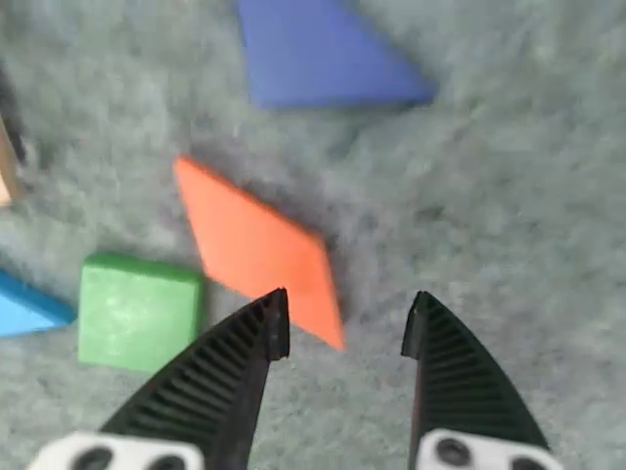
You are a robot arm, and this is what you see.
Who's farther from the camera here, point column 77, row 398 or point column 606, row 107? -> Point column 77, row 398
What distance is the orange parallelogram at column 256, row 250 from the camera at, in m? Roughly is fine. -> 0.13m
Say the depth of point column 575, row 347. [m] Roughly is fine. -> 0.15m
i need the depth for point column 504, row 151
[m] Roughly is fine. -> 0.12m
